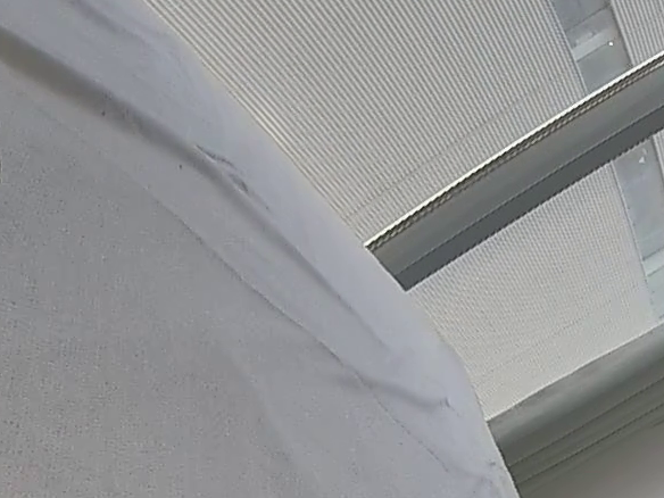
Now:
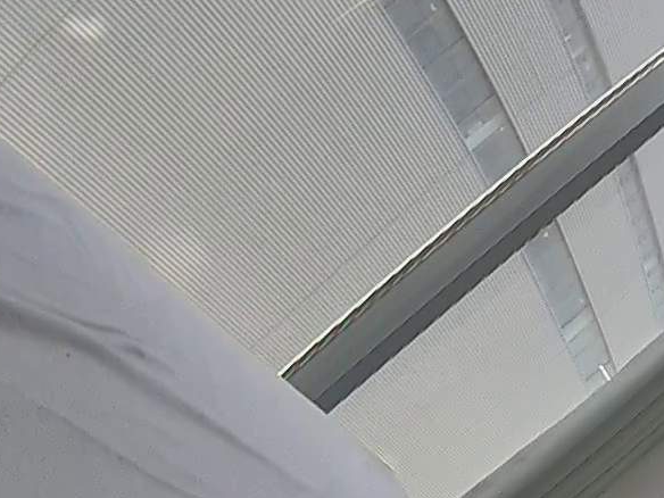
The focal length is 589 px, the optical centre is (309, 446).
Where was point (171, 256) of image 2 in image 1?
[269, 111]
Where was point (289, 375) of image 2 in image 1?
[371, 248]
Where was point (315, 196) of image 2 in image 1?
[422, 67]
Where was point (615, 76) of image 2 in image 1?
out of view
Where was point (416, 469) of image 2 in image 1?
[484, 363]
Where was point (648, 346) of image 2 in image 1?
out of view
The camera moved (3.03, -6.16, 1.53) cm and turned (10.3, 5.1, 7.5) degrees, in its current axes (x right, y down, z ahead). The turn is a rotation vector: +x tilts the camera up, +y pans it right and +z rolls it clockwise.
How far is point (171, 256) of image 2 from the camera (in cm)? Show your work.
In image 1: (269, 111)
Lens distortion: too large to triangulate
Depth ~ 122.8 cm
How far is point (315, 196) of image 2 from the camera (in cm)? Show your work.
In image 1: (422, 67)
Lens distortion: too large to triangulate
Depth ~ 126.9 cm
